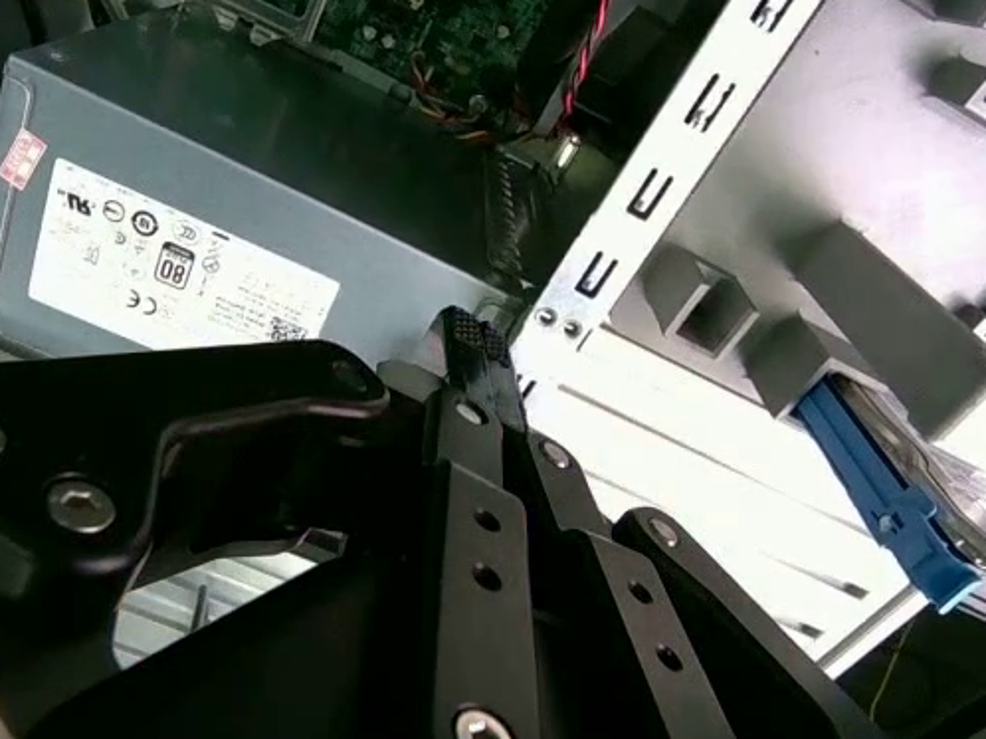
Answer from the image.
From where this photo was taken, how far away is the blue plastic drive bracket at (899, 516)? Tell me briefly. Estimated at 27.6 cm.
